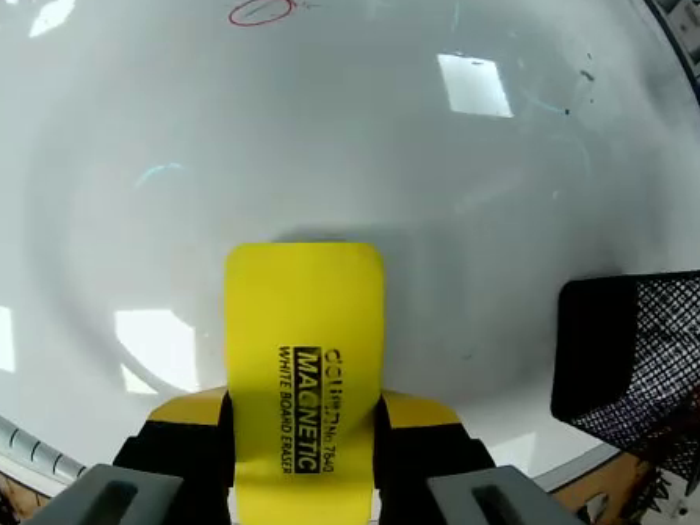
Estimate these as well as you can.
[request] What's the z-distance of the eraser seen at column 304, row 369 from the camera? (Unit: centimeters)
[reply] 9.9 cm
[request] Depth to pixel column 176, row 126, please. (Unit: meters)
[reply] 0.122 m
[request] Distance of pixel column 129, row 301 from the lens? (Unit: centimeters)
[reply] 11.5 cm
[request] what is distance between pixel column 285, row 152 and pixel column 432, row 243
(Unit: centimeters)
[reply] 7.1 cm
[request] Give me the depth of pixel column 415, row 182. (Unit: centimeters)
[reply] 13.4 cm
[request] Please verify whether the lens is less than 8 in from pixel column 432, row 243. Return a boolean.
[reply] true
